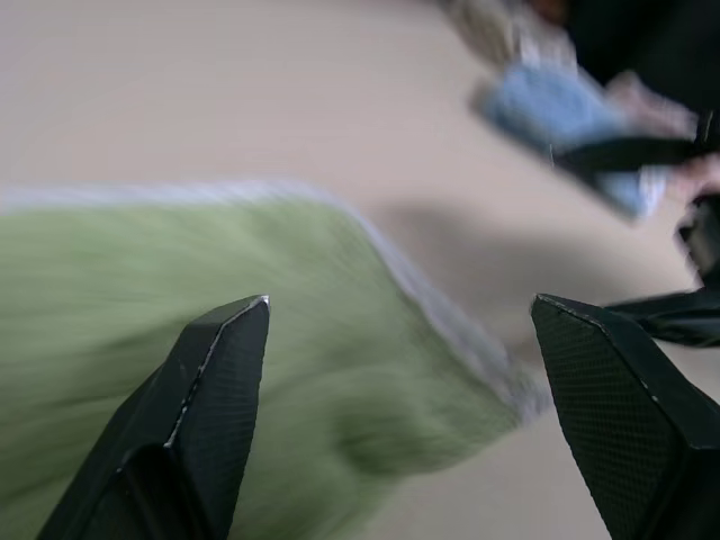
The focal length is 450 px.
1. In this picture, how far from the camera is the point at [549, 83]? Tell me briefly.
Roughly 419 millimetres.
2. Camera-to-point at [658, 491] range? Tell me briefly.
Looks like 61 millimetres.
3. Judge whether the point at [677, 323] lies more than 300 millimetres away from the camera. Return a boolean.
false
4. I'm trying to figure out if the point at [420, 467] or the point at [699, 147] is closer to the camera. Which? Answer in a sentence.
The closer one is the point at [420, 467].
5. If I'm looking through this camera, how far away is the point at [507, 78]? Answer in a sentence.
I'd estimate 405 millimetres.
